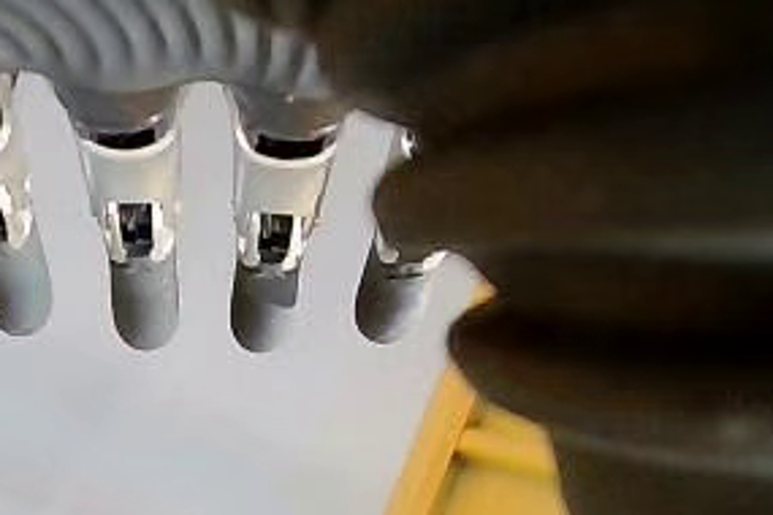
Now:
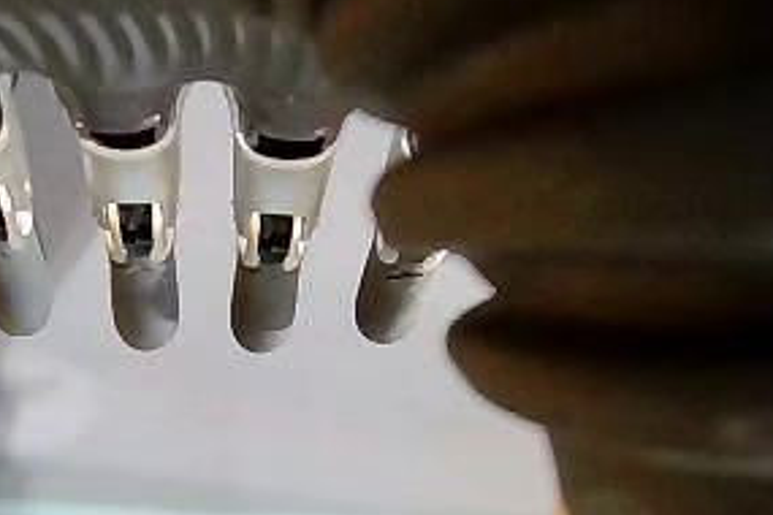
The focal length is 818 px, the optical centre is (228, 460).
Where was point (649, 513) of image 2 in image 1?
on the gripper
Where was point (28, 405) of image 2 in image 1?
out of view
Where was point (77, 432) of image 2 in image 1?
out of view
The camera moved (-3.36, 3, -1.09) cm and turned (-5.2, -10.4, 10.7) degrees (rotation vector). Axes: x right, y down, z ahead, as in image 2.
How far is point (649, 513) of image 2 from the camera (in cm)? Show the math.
Same point in image 1: it moves with the camera, so can't triangulate
Estimated depth ~ 6.0 cm
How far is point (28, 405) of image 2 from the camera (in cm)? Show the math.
Same point in image 1: out of view, so can't triangulate
Estimated depth ~ 78.3 cm
